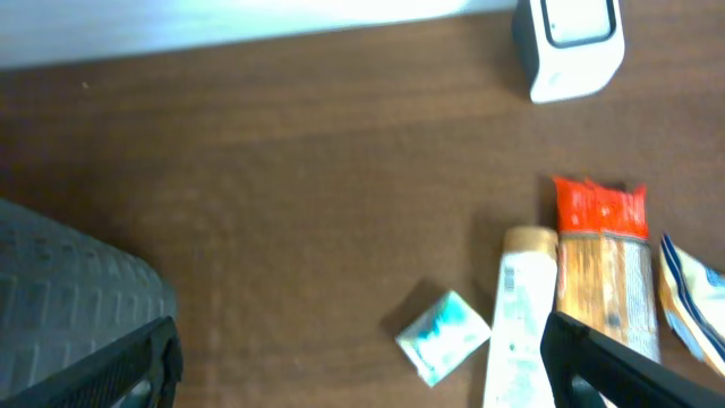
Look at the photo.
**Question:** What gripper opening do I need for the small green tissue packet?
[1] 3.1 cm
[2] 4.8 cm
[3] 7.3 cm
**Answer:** 3

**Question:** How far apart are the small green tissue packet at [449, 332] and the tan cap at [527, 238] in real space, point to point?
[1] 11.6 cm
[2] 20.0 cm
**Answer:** 1

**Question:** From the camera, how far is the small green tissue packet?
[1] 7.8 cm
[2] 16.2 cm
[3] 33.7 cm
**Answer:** 3

